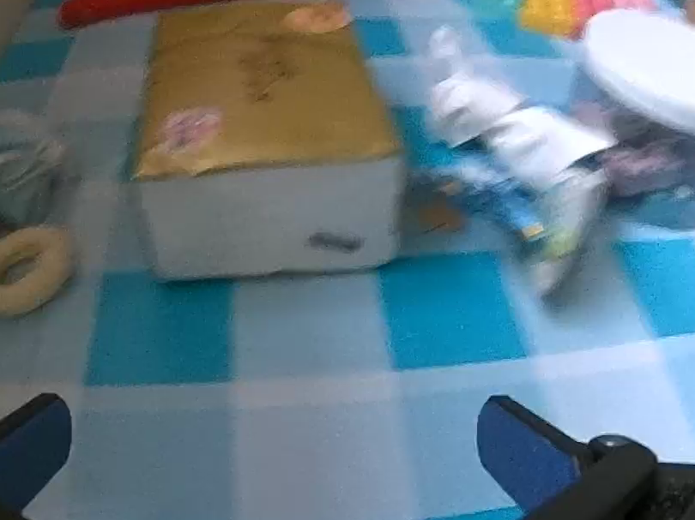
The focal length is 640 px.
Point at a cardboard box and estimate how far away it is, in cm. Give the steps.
Position in the image: (269, 164)
Edges: (137, 144), (395, 131)
Size in pixels = sqrt((395 - 137)**2 + (144 - 131)**2) = 258 px
Actual size ~ 9.6 cm
Distance from the camera = focal length * actual size / size in pixels = 640 * 9.6 / 258 = 23.8 cm
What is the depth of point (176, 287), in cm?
26.3
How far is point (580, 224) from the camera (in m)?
0.22
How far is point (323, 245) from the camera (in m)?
0.25
